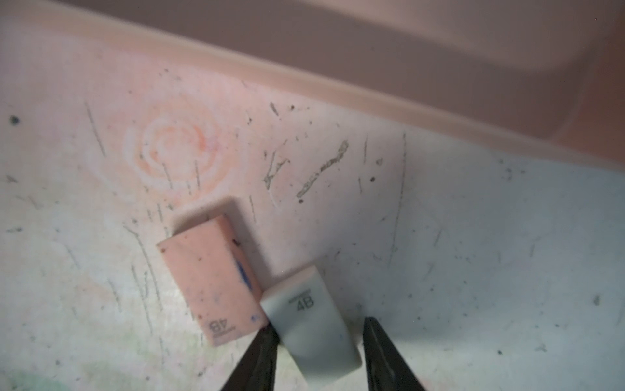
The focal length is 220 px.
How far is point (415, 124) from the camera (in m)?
0.09
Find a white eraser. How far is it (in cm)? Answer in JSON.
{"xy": [298, 306], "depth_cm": 8.7}
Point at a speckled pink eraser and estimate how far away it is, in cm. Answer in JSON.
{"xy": [205, 258], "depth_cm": 8.2}
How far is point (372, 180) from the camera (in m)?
0.09
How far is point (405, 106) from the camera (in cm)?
8.4
